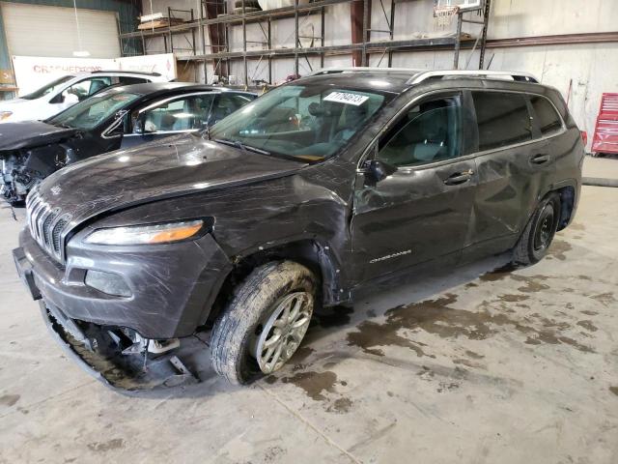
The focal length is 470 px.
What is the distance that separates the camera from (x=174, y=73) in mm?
16766

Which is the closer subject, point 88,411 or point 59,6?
point 88,411

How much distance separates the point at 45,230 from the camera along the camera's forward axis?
2.28 meters

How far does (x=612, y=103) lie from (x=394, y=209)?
29.5 ft

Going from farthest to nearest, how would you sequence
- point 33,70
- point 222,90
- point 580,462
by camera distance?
point 33,70 > point 222,90 > point 580,462

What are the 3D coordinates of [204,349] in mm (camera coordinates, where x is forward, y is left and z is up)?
(2785, 621, -696)

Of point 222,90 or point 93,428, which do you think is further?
point 222,90

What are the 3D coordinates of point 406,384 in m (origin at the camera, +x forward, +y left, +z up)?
(2.50, -0.52, -0.81)

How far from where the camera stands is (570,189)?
4.18m

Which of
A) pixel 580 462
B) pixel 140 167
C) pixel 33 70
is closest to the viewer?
pixel 580 462

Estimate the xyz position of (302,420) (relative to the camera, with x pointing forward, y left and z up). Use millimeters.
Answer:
(2215, 30, -890)

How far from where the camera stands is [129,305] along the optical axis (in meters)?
2.01

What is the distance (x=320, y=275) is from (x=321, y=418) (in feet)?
2.44

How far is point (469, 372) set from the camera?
8.58 ft

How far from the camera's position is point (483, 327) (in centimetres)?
311

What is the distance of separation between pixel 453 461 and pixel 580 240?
147 inches

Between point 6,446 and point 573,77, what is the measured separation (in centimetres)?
1098

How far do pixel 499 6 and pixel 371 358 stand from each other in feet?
32.2

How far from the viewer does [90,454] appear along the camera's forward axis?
1.99 metres

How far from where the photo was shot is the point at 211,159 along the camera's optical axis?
2613 mm

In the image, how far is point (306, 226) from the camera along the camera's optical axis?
2.34 m

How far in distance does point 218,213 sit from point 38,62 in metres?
18.7
